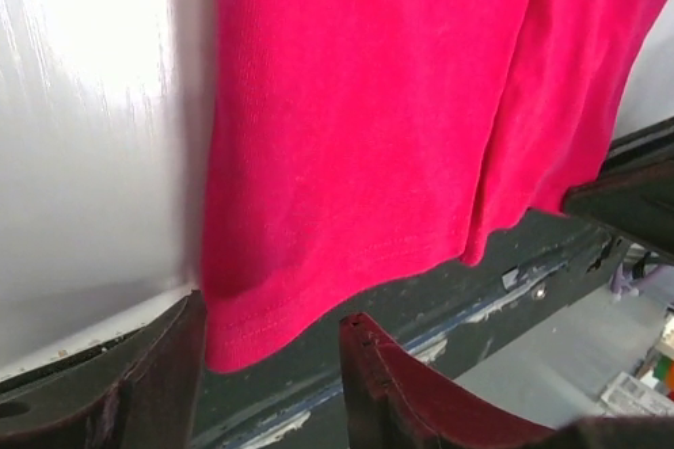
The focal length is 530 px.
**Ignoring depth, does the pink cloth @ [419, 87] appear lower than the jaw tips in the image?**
no

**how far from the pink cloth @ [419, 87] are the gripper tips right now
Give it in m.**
0.086 m

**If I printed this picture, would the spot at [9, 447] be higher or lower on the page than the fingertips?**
lower

